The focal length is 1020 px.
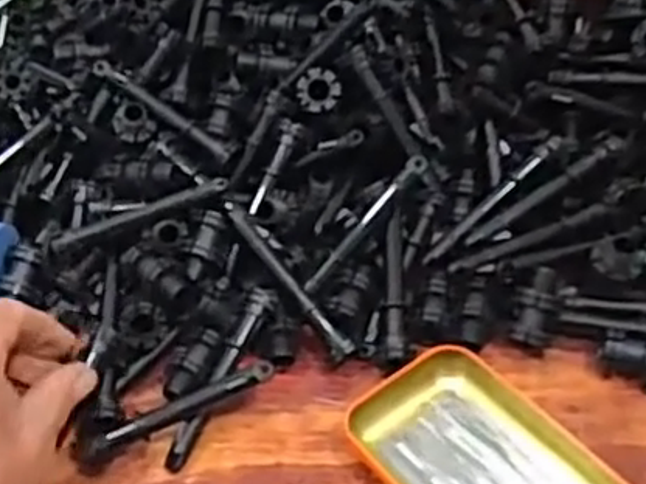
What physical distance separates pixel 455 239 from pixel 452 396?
8.6 centimetres

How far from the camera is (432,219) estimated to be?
55.3 cm

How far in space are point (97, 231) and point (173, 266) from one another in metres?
0.046

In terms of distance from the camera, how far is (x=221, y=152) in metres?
0.557

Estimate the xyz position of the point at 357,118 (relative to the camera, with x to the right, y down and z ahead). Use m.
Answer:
(0.017, -0.067, 0.555)

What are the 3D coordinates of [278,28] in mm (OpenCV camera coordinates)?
(-27, -125, 598)

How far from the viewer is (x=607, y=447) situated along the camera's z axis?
1.603 feet

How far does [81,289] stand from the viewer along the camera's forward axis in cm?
51.6

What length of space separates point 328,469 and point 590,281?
17.6 centimetres

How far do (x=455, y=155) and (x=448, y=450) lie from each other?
0.170 m

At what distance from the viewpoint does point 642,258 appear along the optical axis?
0.541 meters

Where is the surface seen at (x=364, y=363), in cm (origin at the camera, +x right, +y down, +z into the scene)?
(1.9, 6.1, 51.4)

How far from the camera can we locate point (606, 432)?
0.494 meters

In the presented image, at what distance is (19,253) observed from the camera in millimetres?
507

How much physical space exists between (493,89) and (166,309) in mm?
220

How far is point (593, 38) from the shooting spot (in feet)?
1.942

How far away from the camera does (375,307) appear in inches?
20.56

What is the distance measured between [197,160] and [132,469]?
17.1 centimetres
